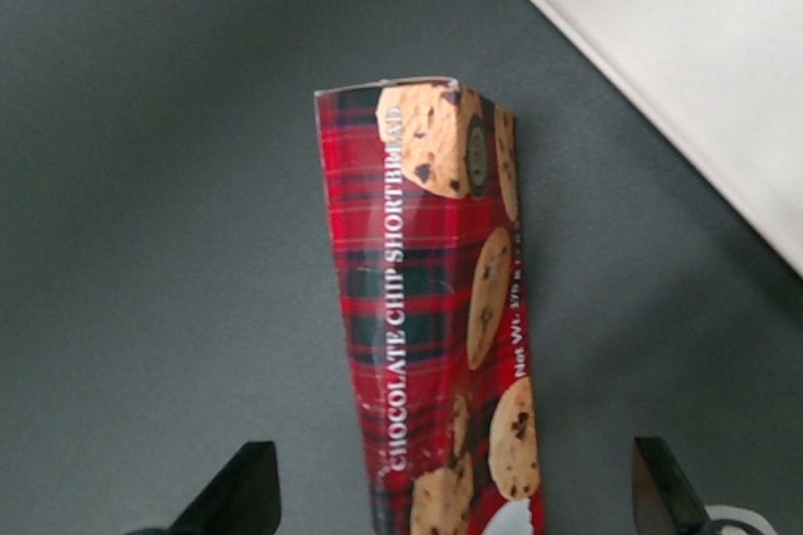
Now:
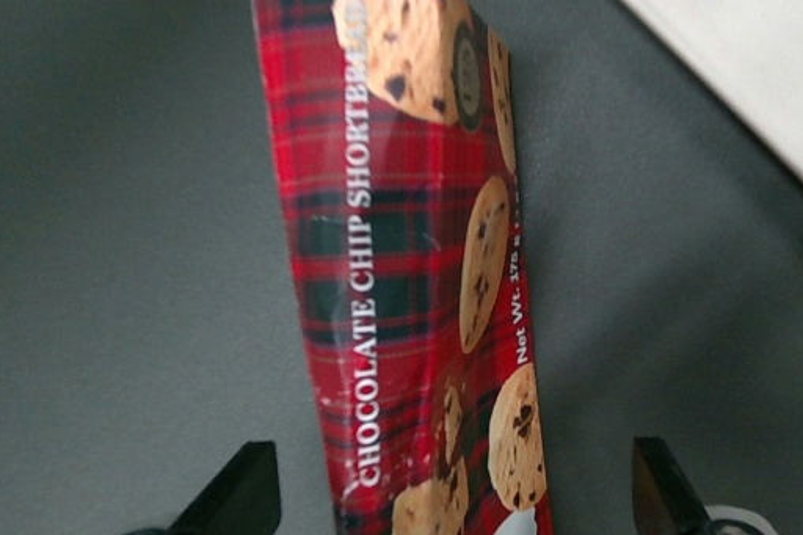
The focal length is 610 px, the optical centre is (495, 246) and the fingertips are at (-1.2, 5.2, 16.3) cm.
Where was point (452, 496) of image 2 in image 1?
[459, 483]
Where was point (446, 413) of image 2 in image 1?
[456, 417]
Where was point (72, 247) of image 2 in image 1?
[144, 270]
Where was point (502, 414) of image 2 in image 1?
[502, 420]
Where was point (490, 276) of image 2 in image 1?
[493, 307]
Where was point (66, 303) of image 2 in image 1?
[138, 317]
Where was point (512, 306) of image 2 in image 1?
[511, 329]
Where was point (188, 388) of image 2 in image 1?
[239, 391]
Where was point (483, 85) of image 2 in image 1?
[490, 157]
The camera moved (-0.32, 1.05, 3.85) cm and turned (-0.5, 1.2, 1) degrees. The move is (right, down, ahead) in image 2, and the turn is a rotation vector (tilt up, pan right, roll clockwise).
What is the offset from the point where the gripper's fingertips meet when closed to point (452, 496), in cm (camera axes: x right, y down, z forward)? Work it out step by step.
In image 1: (459, 483)
Lens distortion: small
Corrected for the turn = (459, 483) rotated by (0.5, -1.2, -1) degrees = (450, 478)
Parallax in y = 478 − 496 = -18 px
Pixels from centre = 478 − 246 = 232 px
Depth = (focal length × move down − pixels from centre × move ahead) / parallax = (610 × 1.05 − 232 × 3.85) / (-18) = (640.5 − 893.2) / (-18) = -252.7 / (-18) = 14.0 cm
Right of the camera = (x − centre x) × depth / focal length = (452 − 495) × 14.0 / 610 = -1.0 cm
Down from the camera = (y − centre y) × depth / focal length = (496 − 246) × 14.0 / 610 = 5.7 cm
From the fingertips = (right, down, depth) − fingertips = (-1.0, 5.7, 14.0) − (-1.2, 5.2, 16.3) = (0.2, 0.5, -2.3) cm
Would the fingertips close on that exact spot? yes
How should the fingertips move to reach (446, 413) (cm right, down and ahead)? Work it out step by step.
In image 1: (456, 417)
Lens distortion: small
Corrected for the turn = (456, 417) rotated by (0.5, -1.2, -1) degrees = (446, 412)
Parallax in y = 412 − 413 = -1 px, too small to triangulate
Depth ≈ 14.5 cm
Right of the camera = (x − centre x) × depth / focal length = (446 − 495) × 14.5 / 610 = -1.2 cm
Down from the camera = (y − centre y) × depth / focal length = (413 − 246) × 14.5 / 610 = 4.0 cm
From the fingertips = (right, down, depth) − fingertips = (-1.2, 4.0, 14.5) − (-1.2, 5.2, 16.3) = (0.0, -1.2, -1.8) cm
Would the fingertips close on that exact spot? maybe
